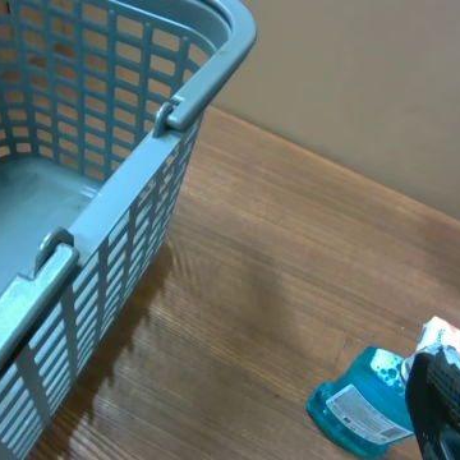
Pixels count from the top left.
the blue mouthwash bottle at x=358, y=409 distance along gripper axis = 0.173 m
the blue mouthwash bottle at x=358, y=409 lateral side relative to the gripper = Right
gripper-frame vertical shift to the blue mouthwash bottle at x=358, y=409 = 0.214 m down
